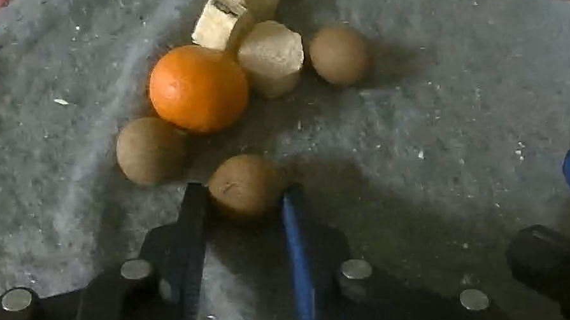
How far into the scene is the orange at pixel column 198, row 88, counting from the camera?
[A] 21 centimeters
[B] 35 centimeters
[C] 12 centimeters
Answer: C
Tell me the width of the brown round fruit at pixel column 246, row 194 in the real world.
[A] 1 centimeter
[B] 4 centimeters
[C] 8 centimeters
[D] 2 centimeters
Answer: D
Please tell me the depth of the grey mat at pixel column 439, row 121 as seen from the camera.
[A] 24 centimeters
[B] 15 centimeters
[C] 5 centimeters
[D] 9 centimeters
Answer: B
